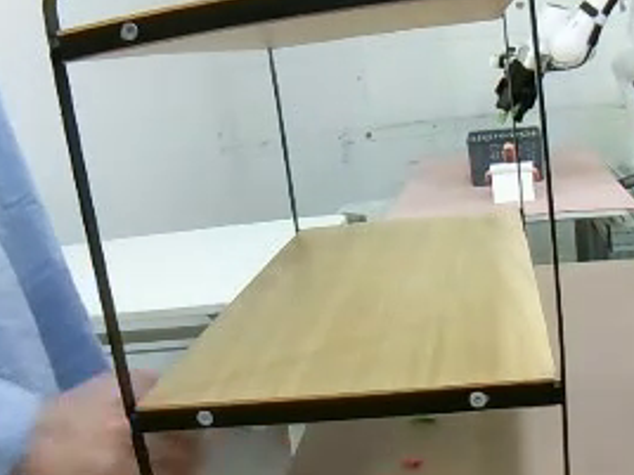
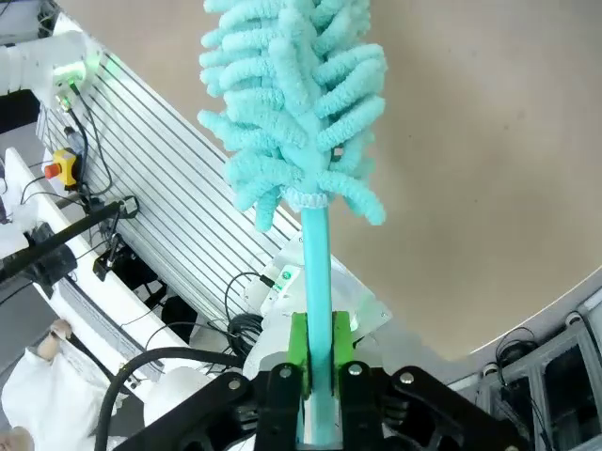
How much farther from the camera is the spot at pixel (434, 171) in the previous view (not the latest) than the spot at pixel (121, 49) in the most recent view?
2.25 m

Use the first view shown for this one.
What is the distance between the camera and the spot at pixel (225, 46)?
0.41 m

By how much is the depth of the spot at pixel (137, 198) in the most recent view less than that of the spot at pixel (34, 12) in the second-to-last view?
1.40 m

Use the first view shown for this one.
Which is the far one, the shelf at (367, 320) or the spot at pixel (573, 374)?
The spot at pixel (573, 374)

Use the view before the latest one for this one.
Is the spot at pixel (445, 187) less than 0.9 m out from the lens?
No

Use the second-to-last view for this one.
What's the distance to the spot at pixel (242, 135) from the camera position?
3.74 m

